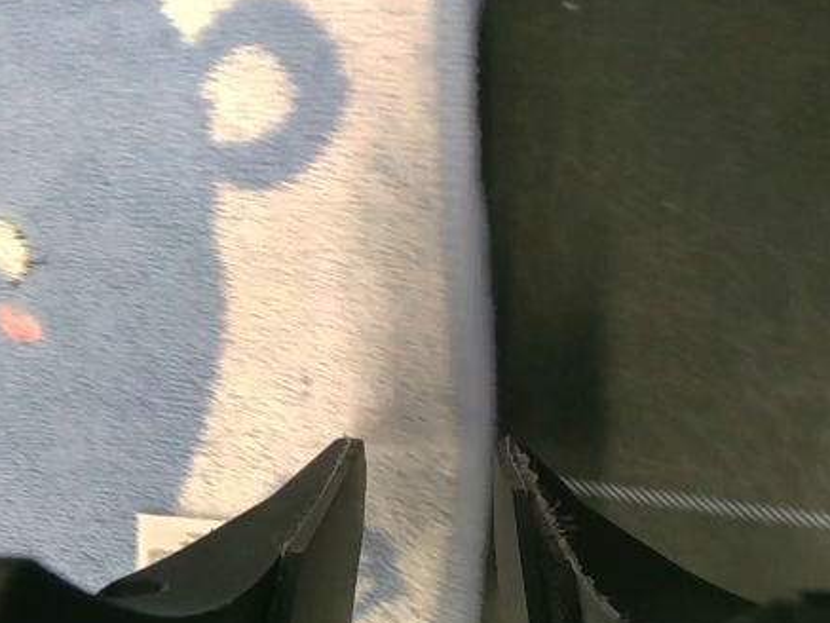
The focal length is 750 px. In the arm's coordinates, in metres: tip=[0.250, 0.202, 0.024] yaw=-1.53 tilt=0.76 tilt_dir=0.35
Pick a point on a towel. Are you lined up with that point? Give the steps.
Towel: pixel (156, 223)
Spot straight below the gripper: (437, 454)
Error right in the image ≈ -0.063 m
Error up in the image ≈ 0.048 m
Image right, in the arm's axes = (cos(yaw), sin(yaw)) = (cos(-1.53), sin(-1.53)) = (0.041, -0.999)
Image up, in the arm's axes = (-sin(yaw), cos(yaw)) = (0.999, 0.041)
Move = error right * image right + error up * image up = -0.063 * (0.041, -0.999) + 0.048 * (0.999, 0.041) = (0.045, 0.065) m
New position = tip + move = (0.250, 0.202) + (0.045, 0.065) = (0.295, 0.267) m
Length of the move = sqrt(0.045^2 + 0.065^2) = 0.079 m
Lined up (within 0.02 m)? 0.079 >= 0.02, so no
